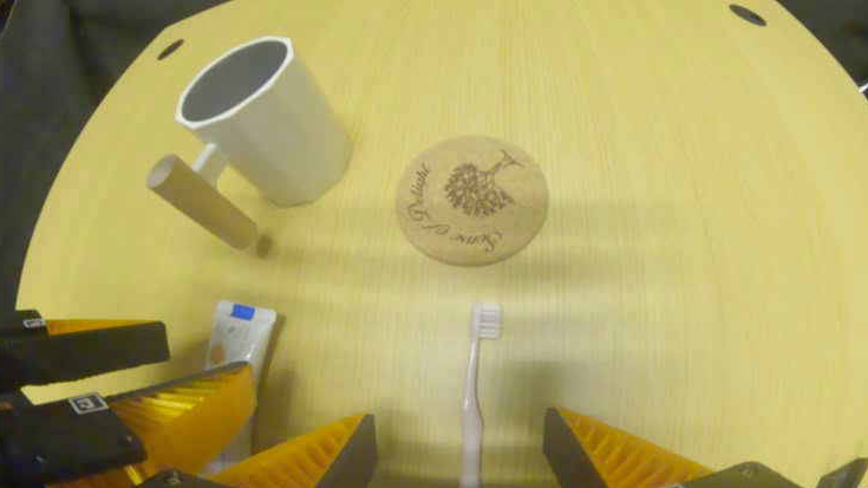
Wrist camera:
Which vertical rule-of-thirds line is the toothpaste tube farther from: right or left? right
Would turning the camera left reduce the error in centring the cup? yes
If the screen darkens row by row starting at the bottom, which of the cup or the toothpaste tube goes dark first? the toothpaste tube
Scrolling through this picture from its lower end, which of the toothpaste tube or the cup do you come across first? the toothpaste tube
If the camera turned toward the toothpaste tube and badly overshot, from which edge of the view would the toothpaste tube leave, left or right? right
